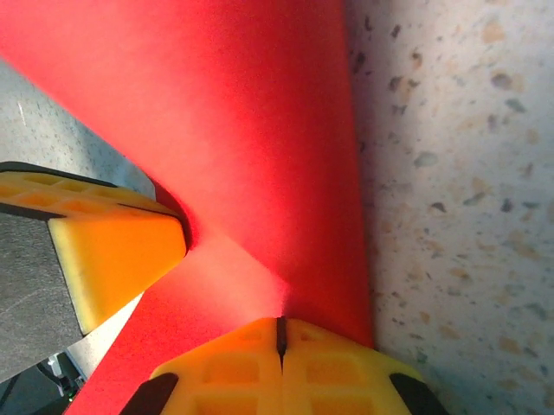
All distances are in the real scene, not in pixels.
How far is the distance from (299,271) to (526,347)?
0.044 m

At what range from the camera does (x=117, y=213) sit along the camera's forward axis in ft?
0.334

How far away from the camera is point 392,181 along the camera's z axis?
2.40 inches

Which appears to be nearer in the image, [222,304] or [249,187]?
[249,187]

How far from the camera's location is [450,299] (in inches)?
2.33

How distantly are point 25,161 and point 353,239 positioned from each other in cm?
34.0

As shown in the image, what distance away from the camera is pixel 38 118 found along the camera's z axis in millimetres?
229

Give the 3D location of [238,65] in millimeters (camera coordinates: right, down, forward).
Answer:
(-8, -29, 68)

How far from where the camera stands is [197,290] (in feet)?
0.402

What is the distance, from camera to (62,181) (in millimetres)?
120

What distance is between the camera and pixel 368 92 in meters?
0.060

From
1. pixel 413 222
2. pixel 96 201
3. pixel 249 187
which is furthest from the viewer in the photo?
pixel 96 201

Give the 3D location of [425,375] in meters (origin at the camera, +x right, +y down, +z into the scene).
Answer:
(0.029, 0.033, 0.067)

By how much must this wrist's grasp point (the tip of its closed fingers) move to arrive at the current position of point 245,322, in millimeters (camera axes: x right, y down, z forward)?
(-12, 1, 15)

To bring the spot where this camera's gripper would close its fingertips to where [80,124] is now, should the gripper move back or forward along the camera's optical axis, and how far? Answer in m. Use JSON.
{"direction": "forward", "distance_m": 0.078}

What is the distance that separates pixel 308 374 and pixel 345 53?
0.202 ft

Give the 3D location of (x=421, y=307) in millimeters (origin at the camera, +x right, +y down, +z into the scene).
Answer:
(27, 18, 63)

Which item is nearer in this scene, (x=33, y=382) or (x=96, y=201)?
(x=96, y=201)

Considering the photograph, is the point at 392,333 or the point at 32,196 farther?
the point at 32,196

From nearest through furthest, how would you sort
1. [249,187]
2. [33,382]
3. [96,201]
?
1. [249,187]
2. [96,201]
3. [33,382]

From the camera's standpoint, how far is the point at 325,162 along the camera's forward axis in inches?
2.61

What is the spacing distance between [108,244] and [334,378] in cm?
7.1

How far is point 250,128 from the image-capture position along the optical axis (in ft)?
0.239

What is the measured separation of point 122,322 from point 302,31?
0.697 ft

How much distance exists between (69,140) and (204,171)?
144 millimetres

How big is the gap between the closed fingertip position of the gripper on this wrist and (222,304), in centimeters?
3.0

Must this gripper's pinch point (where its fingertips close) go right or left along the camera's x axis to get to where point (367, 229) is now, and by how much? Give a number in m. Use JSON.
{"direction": "right", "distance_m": 0.016}
